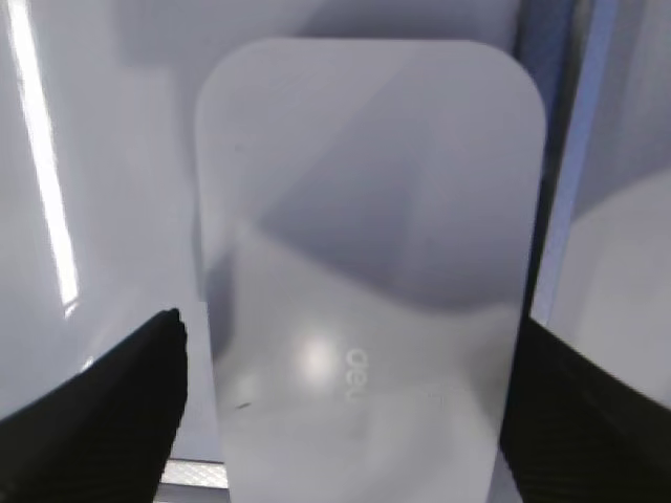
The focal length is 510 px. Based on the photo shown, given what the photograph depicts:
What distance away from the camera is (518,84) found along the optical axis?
8.4cm

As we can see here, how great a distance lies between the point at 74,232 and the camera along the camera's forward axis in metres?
0.135

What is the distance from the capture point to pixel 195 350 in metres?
0.147

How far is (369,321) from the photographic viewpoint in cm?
9.9

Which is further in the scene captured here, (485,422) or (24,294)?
(24,294)

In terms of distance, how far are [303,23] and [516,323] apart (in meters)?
0.074

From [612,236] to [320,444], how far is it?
87 millimetres

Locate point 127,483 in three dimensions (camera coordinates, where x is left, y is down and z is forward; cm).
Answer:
(3.6, 4.3, 9.0)

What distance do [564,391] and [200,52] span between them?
0.319 feet

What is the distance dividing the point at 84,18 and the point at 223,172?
0.178 ft

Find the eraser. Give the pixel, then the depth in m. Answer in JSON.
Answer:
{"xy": [367, 263], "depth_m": 0.095}

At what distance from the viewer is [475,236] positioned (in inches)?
3.64

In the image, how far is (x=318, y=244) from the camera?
9.4 centimetres

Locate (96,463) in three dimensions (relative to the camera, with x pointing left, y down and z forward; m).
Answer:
(0.036, 0.035, 0.078)

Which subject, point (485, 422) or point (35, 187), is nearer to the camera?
point (485, 422)

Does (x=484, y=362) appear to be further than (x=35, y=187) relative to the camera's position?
No

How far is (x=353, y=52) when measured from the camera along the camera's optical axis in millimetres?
84

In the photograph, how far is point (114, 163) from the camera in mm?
125
